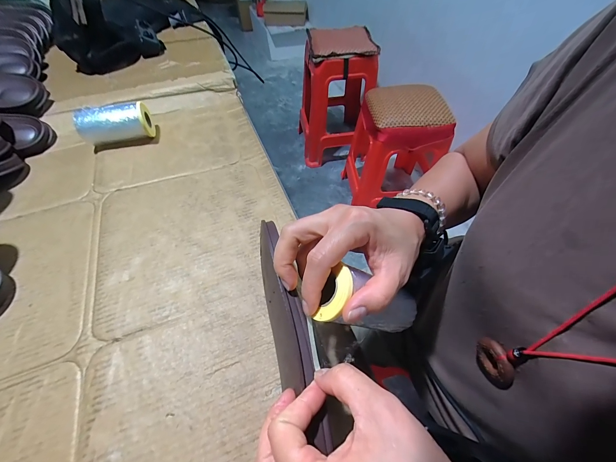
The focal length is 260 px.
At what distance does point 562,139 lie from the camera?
0.197 m

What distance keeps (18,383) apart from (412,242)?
1.345ft

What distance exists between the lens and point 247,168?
1.462 ft

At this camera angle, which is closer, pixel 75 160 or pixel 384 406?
pixel 384 406

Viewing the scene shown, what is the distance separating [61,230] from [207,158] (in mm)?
232

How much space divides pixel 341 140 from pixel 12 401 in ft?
4.592

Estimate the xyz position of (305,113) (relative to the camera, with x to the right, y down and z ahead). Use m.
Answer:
(-0.014, -0.653, 1.458)

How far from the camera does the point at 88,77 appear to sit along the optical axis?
0.586 metres

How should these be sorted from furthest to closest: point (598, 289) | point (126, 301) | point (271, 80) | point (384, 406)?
point (271, 80)
point (126, 301)
point (598, 289)
point (384, 406)

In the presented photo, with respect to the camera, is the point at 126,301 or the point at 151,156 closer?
the point at 126,301

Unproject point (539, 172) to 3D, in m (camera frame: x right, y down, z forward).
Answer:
(0.182, -0.046, 0.205)

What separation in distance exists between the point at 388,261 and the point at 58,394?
345 mm

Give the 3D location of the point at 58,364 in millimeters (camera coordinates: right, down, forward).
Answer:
(-262, 140, 274)

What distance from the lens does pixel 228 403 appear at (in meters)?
0.256

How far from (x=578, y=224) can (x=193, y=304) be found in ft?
1.173

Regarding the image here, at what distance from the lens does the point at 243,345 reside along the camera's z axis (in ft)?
0.938

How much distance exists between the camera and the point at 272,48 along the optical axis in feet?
7.153

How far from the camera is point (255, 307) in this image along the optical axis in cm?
30.9

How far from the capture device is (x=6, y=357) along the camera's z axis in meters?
0.279

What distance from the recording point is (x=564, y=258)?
0.605ft

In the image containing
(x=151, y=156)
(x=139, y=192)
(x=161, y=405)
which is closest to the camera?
(x=161, y=405)

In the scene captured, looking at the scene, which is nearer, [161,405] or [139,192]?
[161,405]

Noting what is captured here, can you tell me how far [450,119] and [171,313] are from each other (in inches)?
40.34
